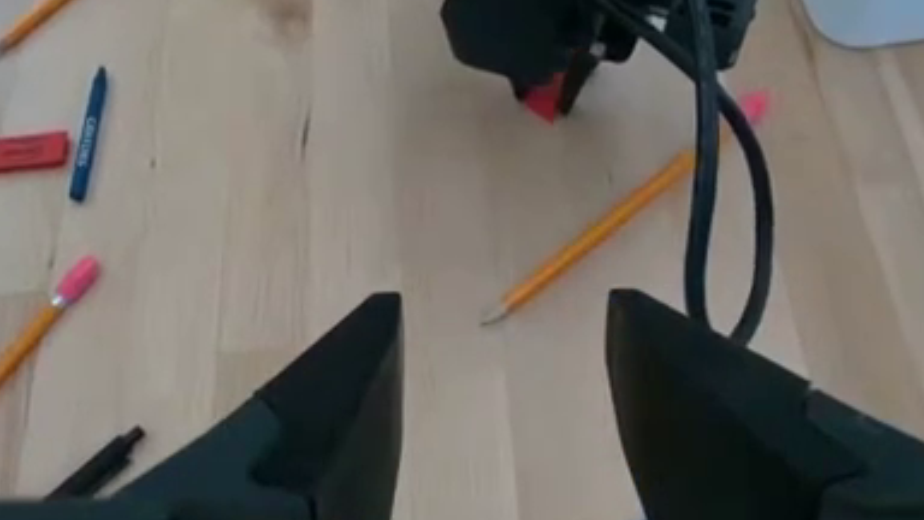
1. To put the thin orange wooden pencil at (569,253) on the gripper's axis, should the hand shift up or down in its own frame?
down
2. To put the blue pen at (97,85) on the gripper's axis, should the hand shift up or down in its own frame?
down
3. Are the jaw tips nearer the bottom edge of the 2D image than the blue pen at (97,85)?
yes
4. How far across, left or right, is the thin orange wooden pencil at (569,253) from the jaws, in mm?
54 right
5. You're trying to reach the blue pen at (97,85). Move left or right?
left
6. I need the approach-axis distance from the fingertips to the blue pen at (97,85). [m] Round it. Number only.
0.37
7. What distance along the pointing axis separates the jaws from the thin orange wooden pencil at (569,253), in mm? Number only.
262
